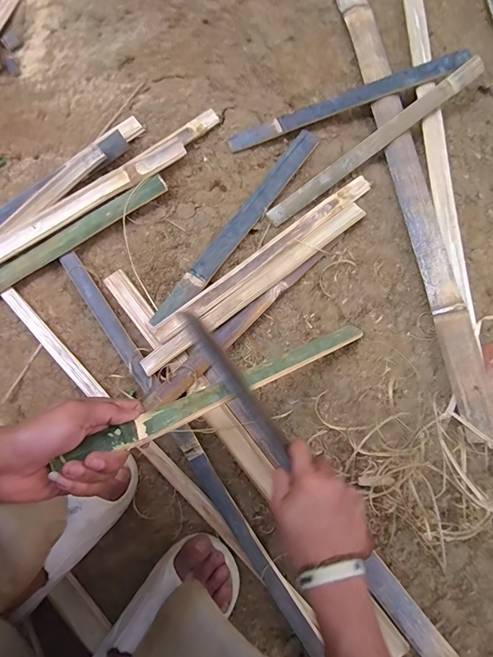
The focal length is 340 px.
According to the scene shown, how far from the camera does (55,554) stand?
412mm

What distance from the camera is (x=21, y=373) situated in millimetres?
528

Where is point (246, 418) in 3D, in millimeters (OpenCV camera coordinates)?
(0, 125, 474)

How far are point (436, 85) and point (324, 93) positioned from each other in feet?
0.576

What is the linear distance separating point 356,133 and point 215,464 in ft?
1.896

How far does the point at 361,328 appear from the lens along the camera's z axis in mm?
508

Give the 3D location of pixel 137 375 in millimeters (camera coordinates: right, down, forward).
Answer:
(-158, 68, 493)

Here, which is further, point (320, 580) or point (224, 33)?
point (224, 33)

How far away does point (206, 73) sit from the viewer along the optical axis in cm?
61.1

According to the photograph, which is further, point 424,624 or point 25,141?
point 25,141

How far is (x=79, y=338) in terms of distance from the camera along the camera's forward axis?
533mm

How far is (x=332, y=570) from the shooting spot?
31.1cm

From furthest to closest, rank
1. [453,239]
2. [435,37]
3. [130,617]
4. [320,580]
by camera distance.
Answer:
1. [435,37]
2. [453,239]
3. [130,617]
4. [320,580]

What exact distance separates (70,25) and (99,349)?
62.3cm

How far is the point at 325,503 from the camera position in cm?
33.3

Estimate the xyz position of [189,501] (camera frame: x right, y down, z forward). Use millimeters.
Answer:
(-79, 238, 469)

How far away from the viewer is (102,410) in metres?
0.308

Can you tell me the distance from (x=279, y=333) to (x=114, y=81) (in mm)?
551

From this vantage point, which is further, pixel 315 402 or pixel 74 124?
pixel 74 124

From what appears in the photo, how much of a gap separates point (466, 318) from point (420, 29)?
1.628ft

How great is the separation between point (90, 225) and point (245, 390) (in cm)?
38.5

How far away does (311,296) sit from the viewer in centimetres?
52.2

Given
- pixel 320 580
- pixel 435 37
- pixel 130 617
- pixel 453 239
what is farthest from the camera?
pixel 435 37
